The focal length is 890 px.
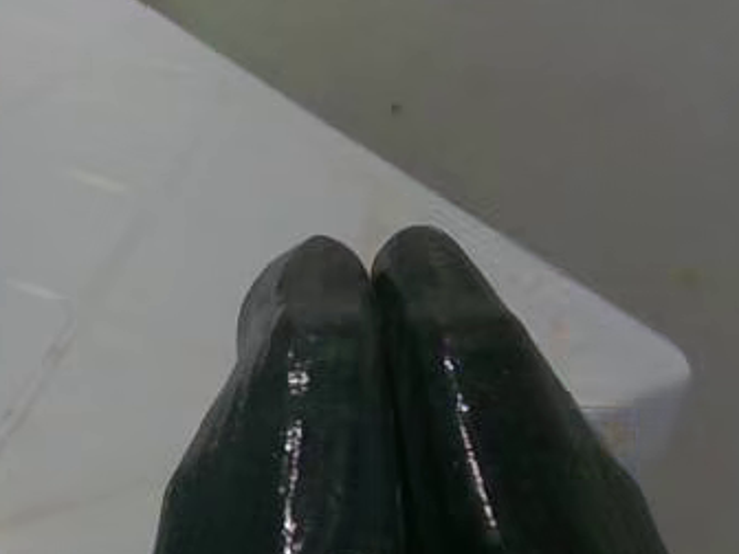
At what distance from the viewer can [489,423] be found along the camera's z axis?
0.220 ft

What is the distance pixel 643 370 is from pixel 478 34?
465mm

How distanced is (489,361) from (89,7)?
0.815 metres

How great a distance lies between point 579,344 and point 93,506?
9.74 inches

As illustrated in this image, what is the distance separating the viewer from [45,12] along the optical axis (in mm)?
788

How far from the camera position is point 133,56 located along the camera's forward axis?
723 millimetres

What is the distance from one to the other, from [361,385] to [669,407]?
14.82 inches

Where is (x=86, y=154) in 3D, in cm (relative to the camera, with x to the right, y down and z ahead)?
(-16.2, -6.9, 49.5)

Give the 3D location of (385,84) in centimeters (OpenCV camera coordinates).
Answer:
(1.5, -19.3, 89.4)

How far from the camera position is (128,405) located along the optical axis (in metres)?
0.316

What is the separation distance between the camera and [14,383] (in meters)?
0.312

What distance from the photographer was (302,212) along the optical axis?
489 millimetres

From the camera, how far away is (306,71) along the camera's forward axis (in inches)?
38.52

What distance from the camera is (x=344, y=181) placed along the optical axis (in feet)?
1.765

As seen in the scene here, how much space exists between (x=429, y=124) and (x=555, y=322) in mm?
452

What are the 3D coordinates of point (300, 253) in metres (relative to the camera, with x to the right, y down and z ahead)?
(-0.007, -0.002, 0.094)

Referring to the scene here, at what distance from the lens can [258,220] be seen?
18.34 inches
